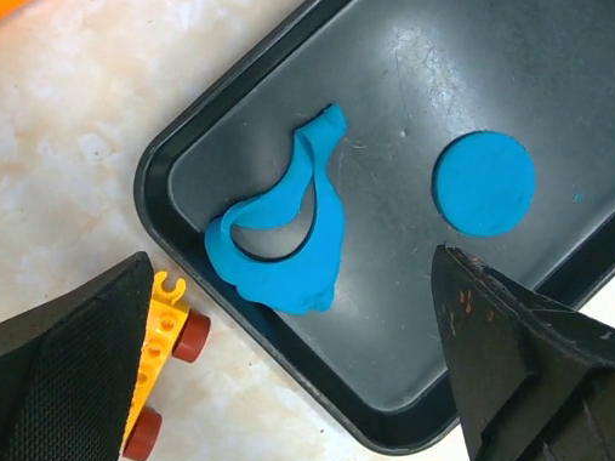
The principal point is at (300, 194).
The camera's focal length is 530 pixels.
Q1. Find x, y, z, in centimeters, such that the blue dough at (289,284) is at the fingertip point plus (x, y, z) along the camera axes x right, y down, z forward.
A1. (-0.6, 3.3, 15.3)

